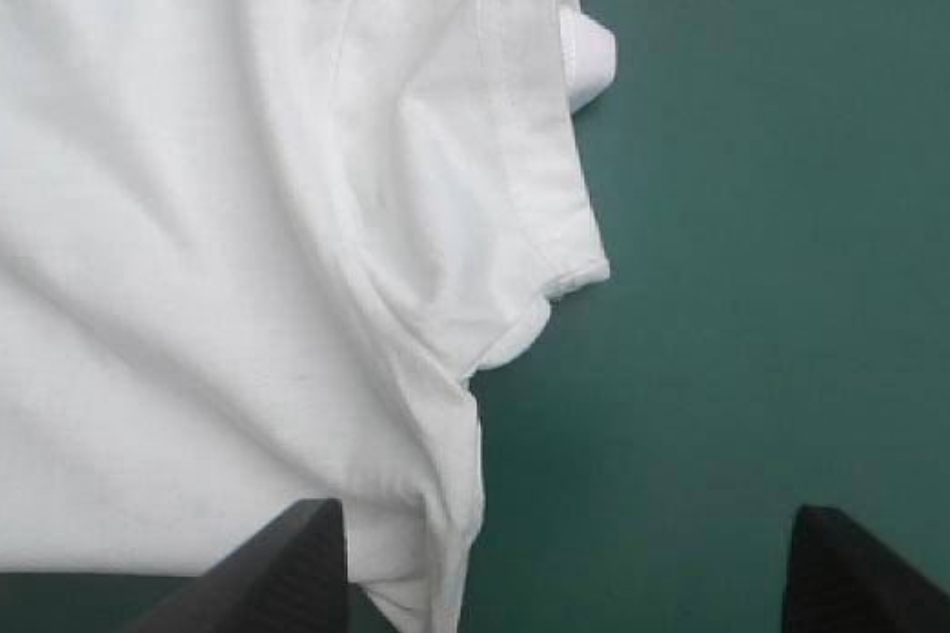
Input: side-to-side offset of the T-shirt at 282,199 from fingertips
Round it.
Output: 8 centimeters to the left
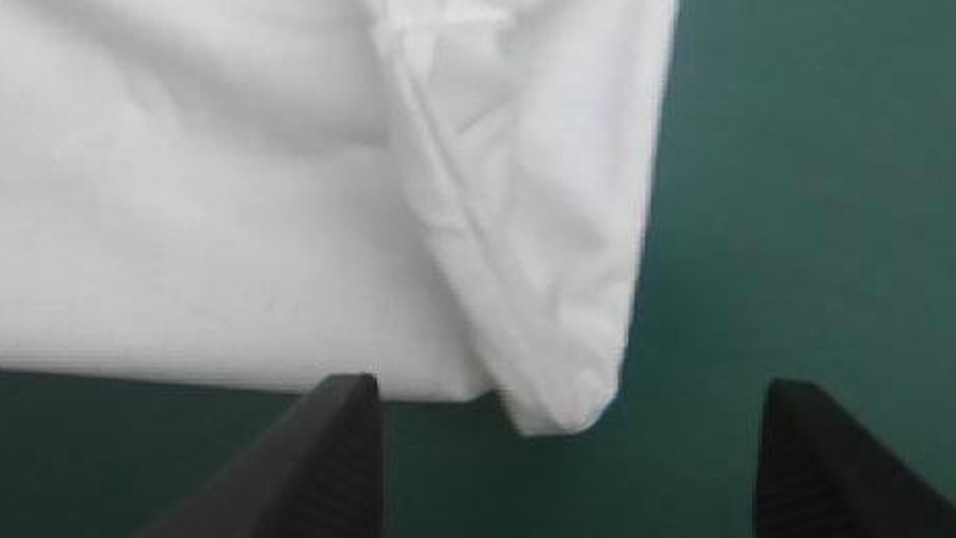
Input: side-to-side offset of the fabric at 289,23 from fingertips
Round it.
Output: 6 centimeters to the left
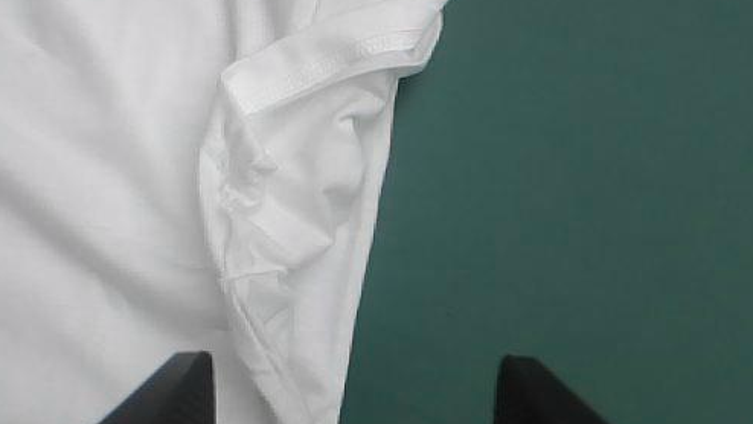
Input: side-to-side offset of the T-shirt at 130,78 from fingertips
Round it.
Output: 10 centimeters to the left
